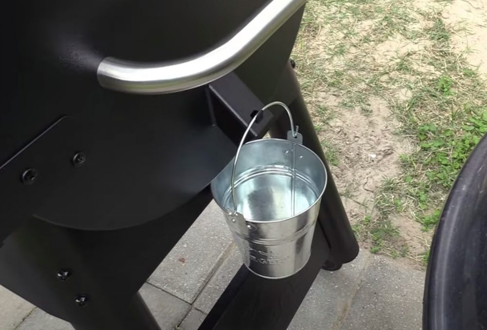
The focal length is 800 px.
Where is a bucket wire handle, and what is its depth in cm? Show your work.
Location: (245, 136)
Edges: (233, 207), (282, 103)
Span in the image = sqrt((282 - 233)^2 + (207 - 103)^2) = 115 px
Real span ≈ 14.1 cm
Distance from the camera = focal length * real span / span in the image = 800 * 14.1 / 115 = 98.1 cm
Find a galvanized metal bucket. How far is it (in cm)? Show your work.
Location: (272, 201)
Edges: (272, 103), (272, 277)
Span in the image = 277 - 103 = 174 px
Real span ≈ 23.5 cm
Distance from the camera = focal length * real span / span in the image = 800 * 23.5 / 174 = 108.0 cm
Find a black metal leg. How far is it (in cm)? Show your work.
Location: (330, 196)
Edges: (283, 73), (347, 262)
Span in the image = sqrt((347 - 283)^2 + (262 - 73)^2) = 200 px
Real span ≈ 32.0 cm
Distance from the camera = focal length * real span / span in the image = 800 * 32.0 / 200 = 128.0 cm
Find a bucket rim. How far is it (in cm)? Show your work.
Location: (290, 217)
Edges: (215, 202), (326, 169)
Span in the image = sqrt((326 - 215)^2 + (202 - 169)^2) = 116 px
Real span ≈ 14.6 cm
Distance from the camera = focal length * real span / span in the image = 800 * 14.6 / 116 = 100.7 cm
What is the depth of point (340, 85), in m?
1.902
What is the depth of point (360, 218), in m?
1.582
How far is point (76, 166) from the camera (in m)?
0.782
